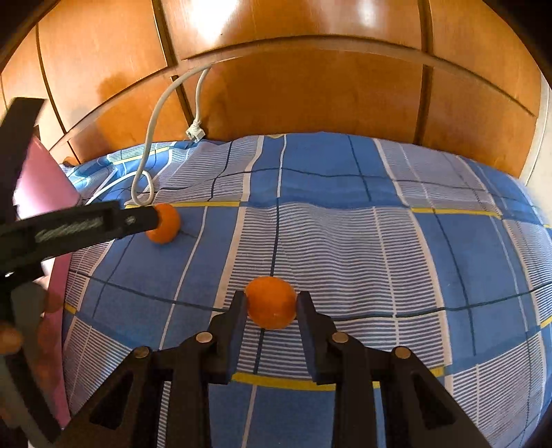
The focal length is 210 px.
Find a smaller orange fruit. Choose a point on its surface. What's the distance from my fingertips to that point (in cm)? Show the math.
Where the fingertips would meet: at (273, 298), depth ~ 12.9 cm
Smaller orange fruit: at (271, 297), depth ~ 10.9 cm
Forward = object depth - fingertip depth = 10.9 - 12.9 = -2.0 cm
Right of the fingertips ~ -0.1 cm
Down from the fingertips ~ -0.6 cm
Distance = sqrt(forward**2 + right**2 + down**2) = sqrt((-2.0)**2 + (-0.1)**2 + (-0.6)**2) = 2.1 cm
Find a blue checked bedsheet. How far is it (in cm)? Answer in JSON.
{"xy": [422, 249], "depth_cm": 14.8}
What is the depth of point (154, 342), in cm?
13.4
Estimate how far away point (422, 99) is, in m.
0.21
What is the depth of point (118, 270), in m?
0.18
